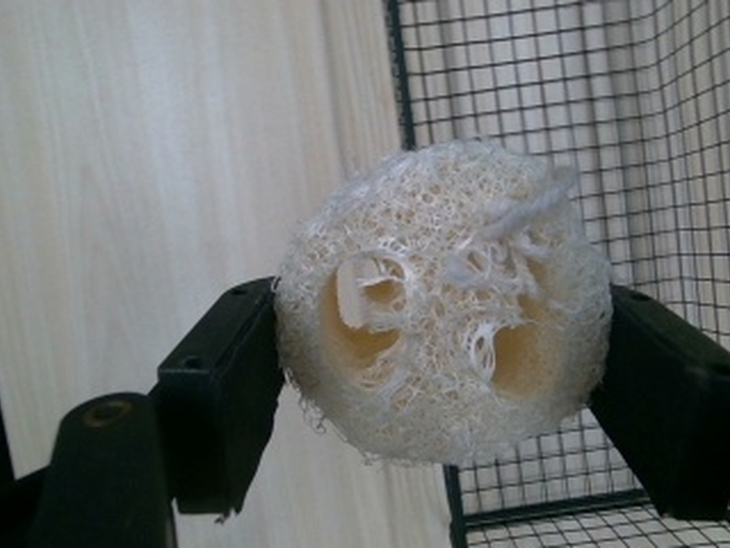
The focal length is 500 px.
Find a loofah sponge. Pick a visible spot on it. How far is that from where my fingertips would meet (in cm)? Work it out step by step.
Where the fingertips would meet: pixel (421, 302), depth ~ 11.2 cm
Loofah sponge: pixel (445, 300), depth ~ 7.3 cm
Ahead = object depth - fingertip depth = 7.3 - 11.2 = -3.9 cm
Right of the fingertips ~ 0.1 cm
Down from the fingertips ~ -0.3 cm
Total distance = sqrt(ahead**2 + right**2 + down**2) = sqrt((-3.9)**2 + 0.1**2 + (-0.3)**2) = 3.9 cm
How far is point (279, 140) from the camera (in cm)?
27.1
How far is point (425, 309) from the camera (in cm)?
7.3
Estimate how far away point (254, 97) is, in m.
0.269
